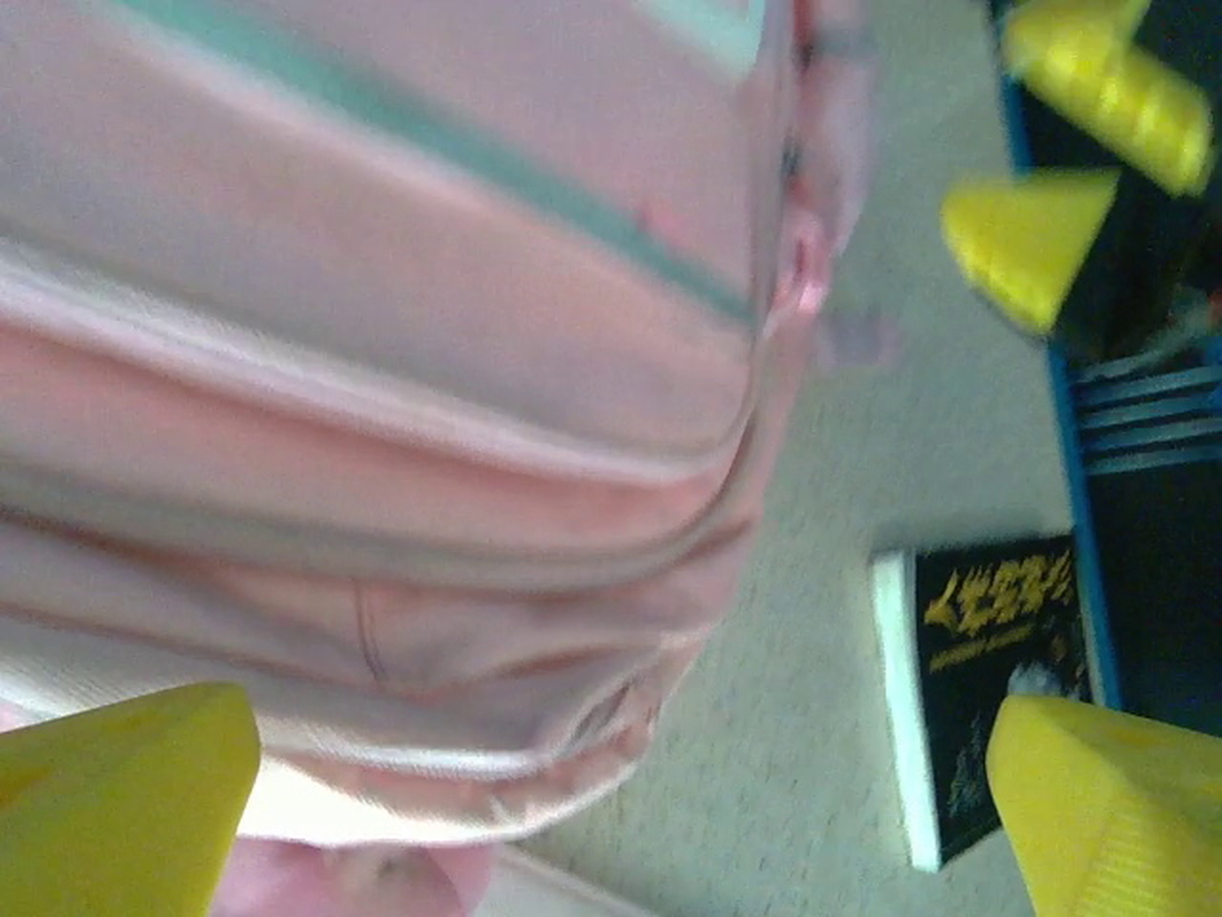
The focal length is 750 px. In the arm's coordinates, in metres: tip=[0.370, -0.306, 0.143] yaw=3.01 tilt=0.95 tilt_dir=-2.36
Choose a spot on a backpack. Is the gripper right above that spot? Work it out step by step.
Backpack: pixel (382, 381)
Spot straight below the gripper: (375, 687)
Gap right in the picture ≈ -0.008 m
Gap up in the picture ≈ 0.061 m
Picture right, in the arm's axes = (cos(yaw), sin(yaw)) = (cos(3.01), sin(3.01)) = (-0.991, 0.131)
Picture up, in the arm's axes = (-sin(yaw), cos(yaw)) = (-0.131, -0.991)
Move = gap right * picture right + gap up * picture up = -0.008 * (-0.991, 0.131) + 0.061 * (-0.131, -0.991) = (0.000, -0.061) m
Target = tip + move = (0.370, -0.306) + (0.000, -0.061) = (0.370, -0.367) m
Length of the move = sqrt(0.000^2 + (-0.061)^2) = 0.061 m
Lined up (within 0.02 m)? 0.061 >= 0.02, so no
